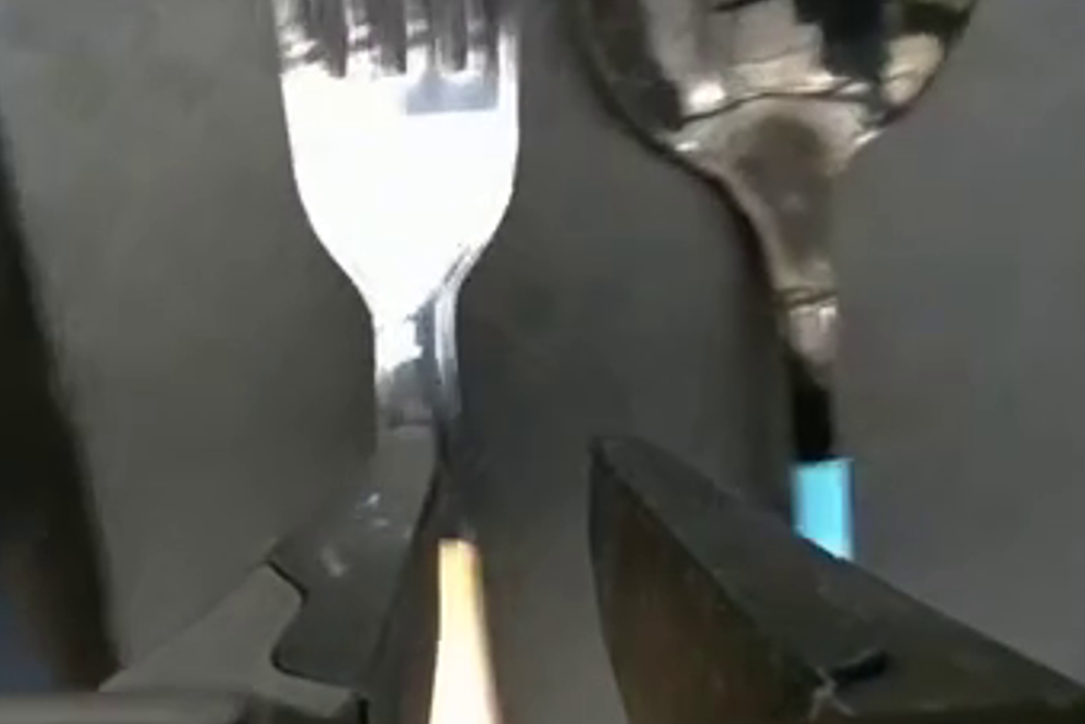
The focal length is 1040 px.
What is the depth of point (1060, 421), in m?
0.11
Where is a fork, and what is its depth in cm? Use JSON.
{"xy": [401, 97], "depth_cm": 10.9}
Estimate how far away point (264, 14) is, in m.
0.11
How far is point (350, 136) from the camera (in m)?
0.11
